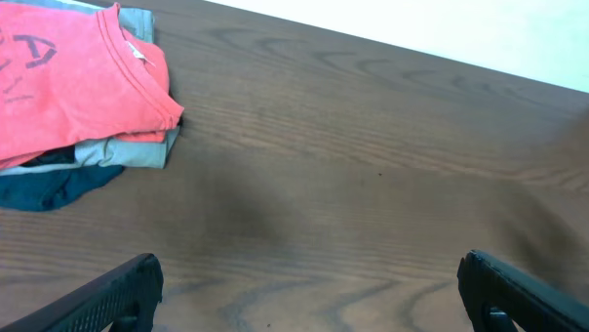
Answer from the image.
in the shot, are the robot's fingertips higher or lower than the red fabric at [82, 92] lower
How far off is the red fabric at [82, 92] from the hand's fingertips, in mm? 338 mm
